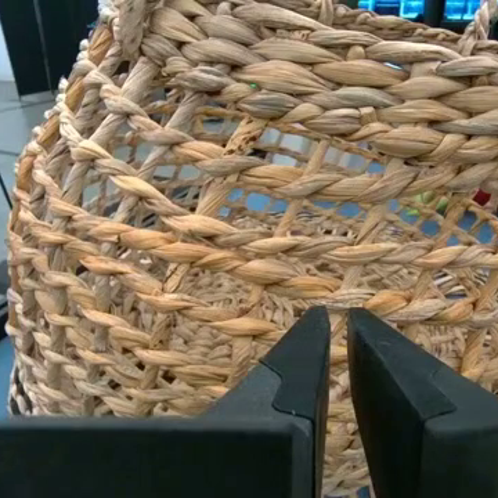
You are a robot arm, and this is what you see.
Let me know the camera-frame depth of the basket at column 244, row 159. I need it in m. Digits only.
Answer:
0.13
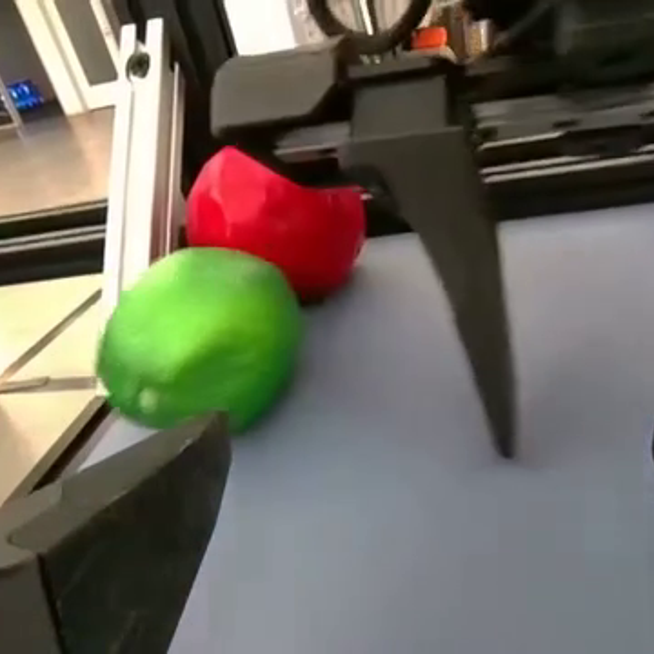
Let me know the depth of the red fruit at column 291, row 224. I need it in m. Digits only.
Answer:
0.21
